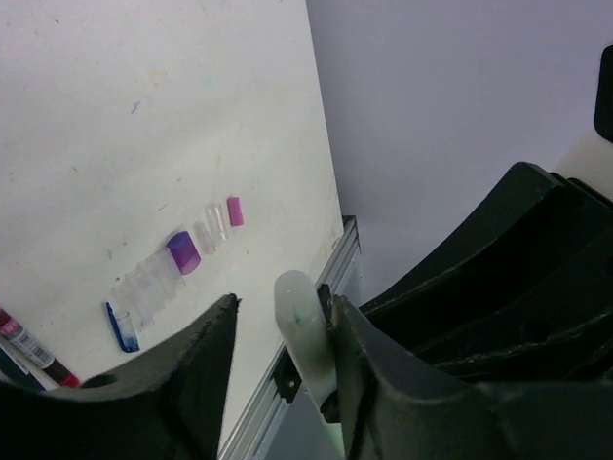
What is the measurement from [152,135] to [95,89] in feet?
0.18

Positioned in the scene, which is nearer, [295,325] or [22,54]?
[295,325]

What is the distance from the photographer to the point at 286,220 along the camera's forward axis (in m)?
0.54

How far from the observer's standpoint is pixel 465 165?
0.66 metres

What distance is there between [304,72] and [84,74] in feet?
1.24

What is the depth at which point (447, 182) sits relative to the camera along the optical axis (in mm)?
690

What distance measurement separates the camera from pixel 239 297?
0.44 m

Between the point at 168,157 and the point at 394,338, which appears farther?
the point at 168,157

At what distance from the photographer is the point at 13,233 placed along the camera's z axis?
0.725ft

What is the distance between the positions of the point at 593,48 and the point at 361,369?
0.64 metres

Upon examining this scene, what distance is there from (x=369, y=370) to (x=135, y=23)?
32.3 cm

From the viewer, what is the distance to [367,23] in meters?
0.60

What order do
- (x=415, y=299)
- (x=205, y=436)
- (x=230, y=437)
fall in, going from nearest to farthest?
(x=205, y=436)
(x=415, y=299)
(x=230, y=437)

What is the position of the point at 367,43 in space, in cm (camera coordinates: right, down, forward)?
(9.9, -30.2, 61.2)

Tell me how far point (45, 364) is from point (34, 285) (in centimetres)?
5.0

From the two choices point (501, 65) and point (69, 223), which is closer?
point (69, 223)

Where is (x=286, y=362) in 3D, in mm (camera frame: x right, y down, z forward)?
(-28, 184, 526)

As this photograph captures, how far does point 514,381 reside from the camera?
0.13 m

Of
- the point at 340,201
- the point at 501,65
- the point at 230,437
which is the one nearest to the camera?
the point at 230,437

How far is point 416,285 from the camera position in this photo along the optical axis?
156 millimetres

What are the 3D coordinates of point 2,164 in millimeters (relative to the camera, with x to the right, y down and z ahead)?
(-172, -37, 215)

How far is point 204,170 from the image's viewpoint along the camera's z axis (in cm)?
37.4

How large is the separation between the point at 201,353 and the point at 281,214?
0.44m
